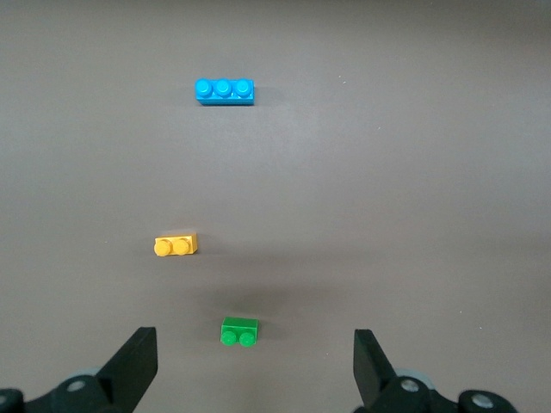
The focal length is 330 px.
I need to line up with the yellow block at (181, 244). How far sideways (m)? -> 0.152 to the left
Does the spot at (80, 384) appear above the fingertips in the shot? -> no
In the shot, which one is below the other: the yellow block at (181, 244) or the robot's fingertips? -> the robot's fingertips
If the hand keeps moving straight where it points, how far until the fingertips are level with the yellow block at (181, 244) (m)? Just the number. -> 0.391
